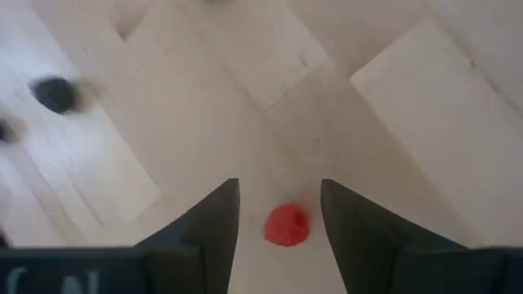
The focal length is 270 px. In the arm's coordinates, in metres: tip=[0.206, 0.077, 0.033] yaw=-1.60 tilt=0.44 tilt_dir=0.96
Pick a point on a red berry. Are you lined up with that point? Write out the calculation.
Red berry: pixel (286, 226)
Going straight down, the gripper lands at: (302, 174)
Gap right in the image: about -0.007 m
Gap up in the image: about -0.027 m
Image right, in the arm's axes = (cos(yaw), sin(yaw)) = (cos(-1.60), sin(-1.60)) = (-0.029, -1.000)
Image up, in the arm's axes = (-sin(yaw), cos(yaw)) = (1.000, -0.029)
Move = gap right * image right + gap up * image up = -0.007 * (-0.029, -1.000) + (-0.027) * (1.000, -0.029) = (-0.027, 0.008) m
New position = tip + move = (0.206, 0.077) + (-0.027, 0.008) = (0.179, 0.085) m
Distance to move = sqrt((-0.027)^2 + 0.008^2) = 0.028 m
Lined up (within 0.02 m)? 0.028 >= 0.02, so no
